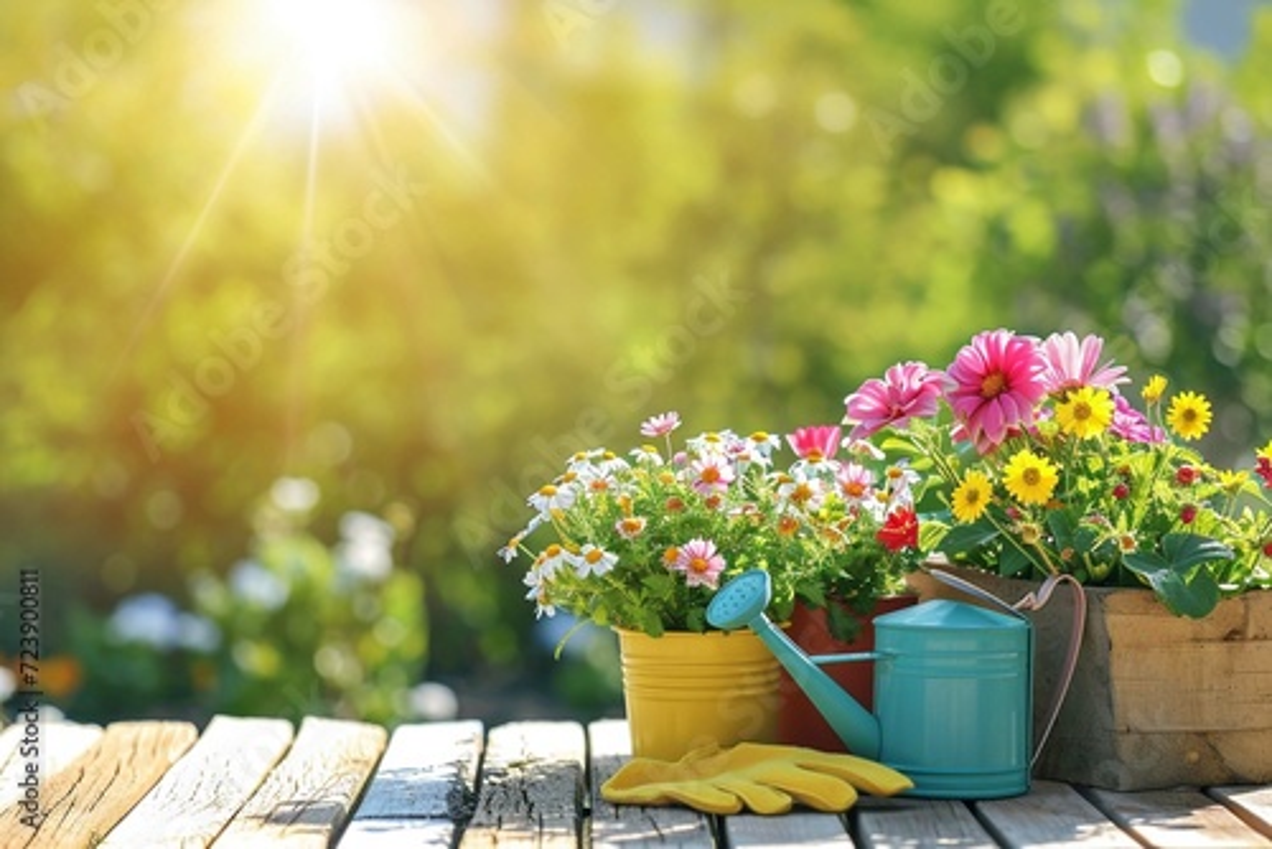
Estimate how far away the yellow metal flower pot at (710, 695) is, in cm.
299.4
